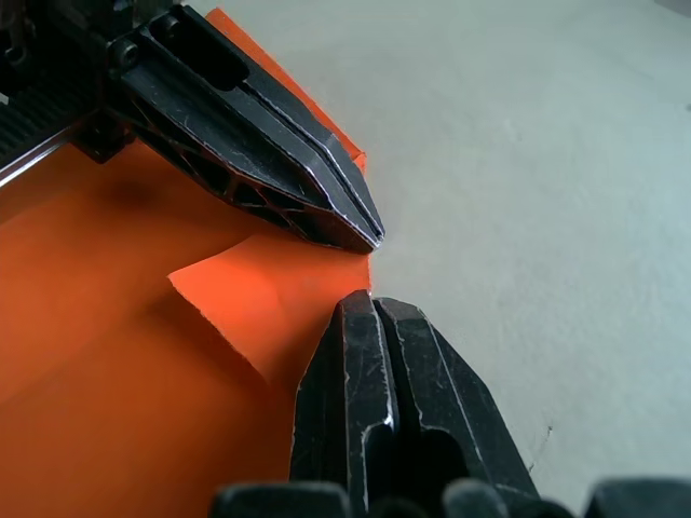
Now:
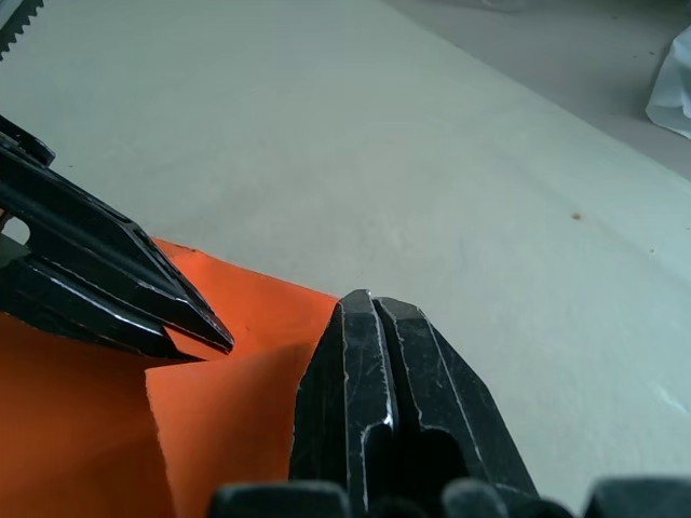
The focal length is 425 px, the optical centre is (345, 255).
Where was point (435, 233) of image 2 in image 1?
[547, 129]
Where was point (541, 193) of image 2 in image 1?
[650, 92]
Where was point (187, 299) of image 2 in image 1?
moved
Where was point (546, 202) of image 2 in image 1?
[656, 100]
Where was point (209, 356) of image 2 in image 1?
moved
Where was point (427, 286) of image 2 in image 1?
[547, 176]
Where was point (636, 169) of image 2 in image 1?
out of view
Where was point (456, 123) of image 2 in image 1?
[549, 27]
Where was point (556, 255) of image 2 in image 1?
[674, 148]
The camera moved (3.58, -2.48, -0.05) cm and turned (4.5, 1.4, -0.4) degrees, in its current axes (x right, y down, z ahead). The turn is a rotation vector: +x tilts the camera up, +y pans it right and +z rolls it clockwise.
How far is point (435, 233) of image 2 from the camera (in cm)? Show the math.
Same point in image 1: (547, 129)
Lens distortion: small
With the camera's turn undone = (547, 129) rotated by (-4.5, -1.4, 0.4) degrees = (531, 167)
Disparity in x = 531 - 435 = 96 px
Pixels from centre = 531 - 345 = 186 px
Depth = (focal length * move right - pixels from centre * move ahead) / disparity = (425 * 3.58 - 186 * (-0.05)) / 96 = (1521.5 - (-9.3)) / 96 = 1530.8 / 96 = 15.9 cm
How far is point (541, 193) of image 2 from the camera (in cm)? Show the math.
Same point in image 1: (650, 92)
Lens distortion: small
With the camera's turn undone = (650, 92) rotated by (-4.5, -1.4, 0.4) degrees = (628, 134)
Disparity in x = 628 - 541 = 87 px
Pixels from centre = 628 - 345 = 283 px
Depth = (focal length * move right - pixels from centre * move ahead) / disparity = (425 * 3.58 - 283 * (-0.05)) / 87 = (1521.5 - (-14.15)) / 87 = 1535.65 / 87 = 17.7 cm
